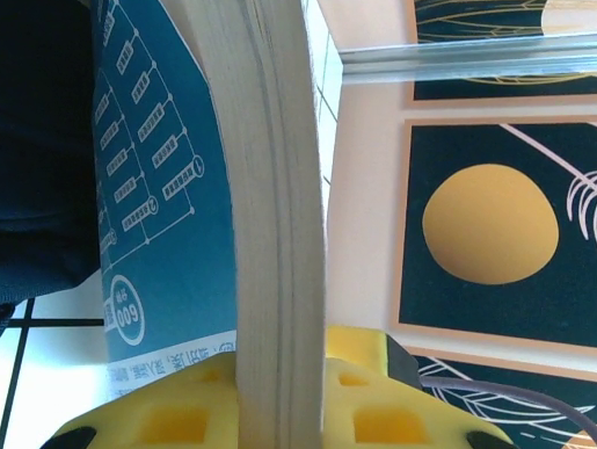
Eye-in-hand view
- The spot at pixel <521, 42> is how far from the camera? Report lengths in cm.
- About 68.1 cm.
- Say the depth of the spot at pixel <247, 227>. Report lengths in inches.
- About 2.6 in.
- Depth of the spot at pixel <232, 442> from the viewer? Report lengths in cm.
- About 6.2 cm.
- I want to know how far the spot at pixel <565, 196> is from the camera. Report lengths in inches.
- About 25.8 in.
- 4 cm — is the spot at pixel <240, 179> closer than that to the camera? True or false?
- False.
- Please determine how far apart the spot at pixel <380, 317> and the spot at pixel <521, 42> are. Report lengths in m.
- About 0.455 m.
